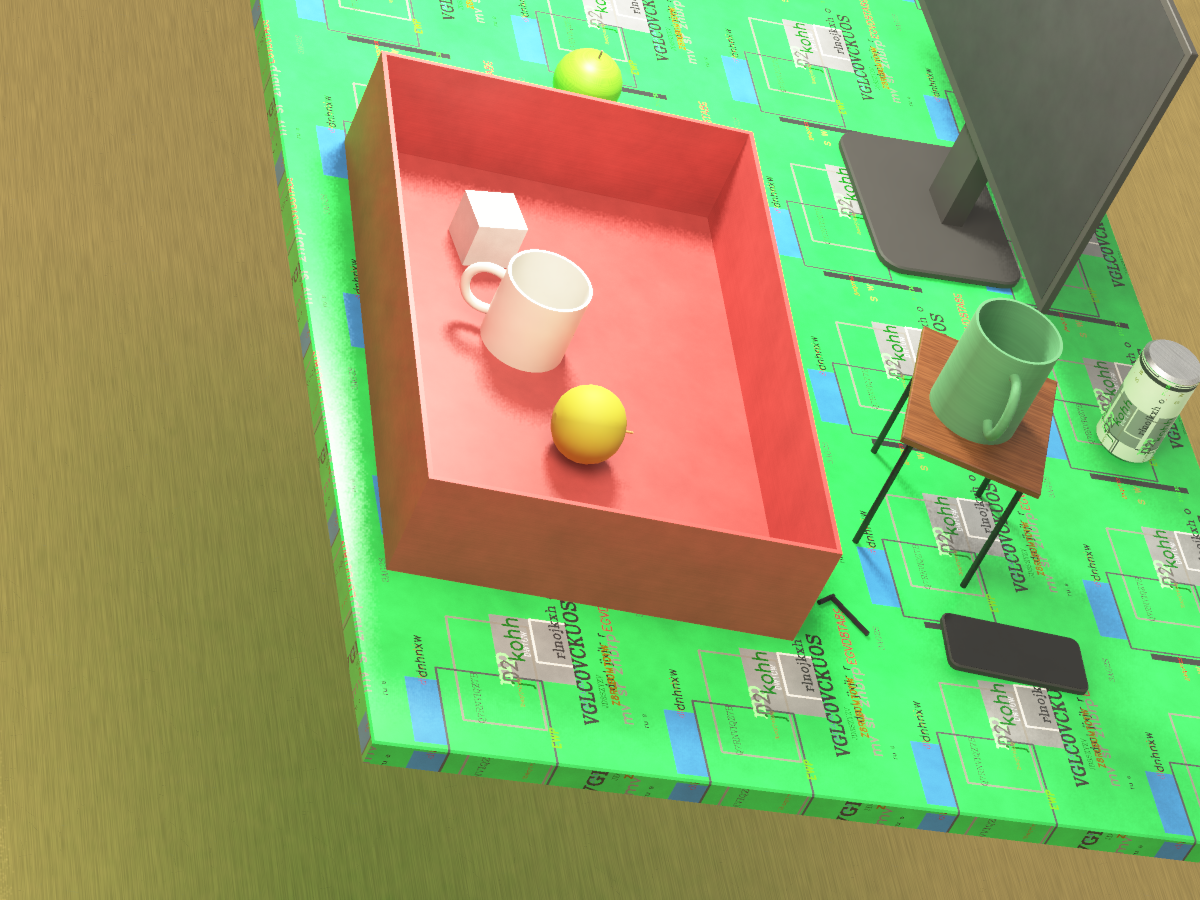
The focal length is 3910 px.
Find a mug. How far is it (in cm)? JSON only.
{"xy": [531, 308], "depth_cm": 373.4}
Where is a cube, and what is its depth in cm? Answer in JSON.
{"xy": [487, 228], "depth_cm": 383.8}
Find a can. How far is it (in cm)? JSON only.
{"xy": [1149, 401], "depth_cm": 397.2}
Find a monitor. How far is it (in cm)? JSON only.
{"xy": [1022, 135], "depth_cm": 402.7}
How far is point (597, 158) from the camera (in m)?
3.992
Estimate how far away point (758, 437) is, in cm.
381.4
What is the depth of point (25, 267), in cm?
472.0
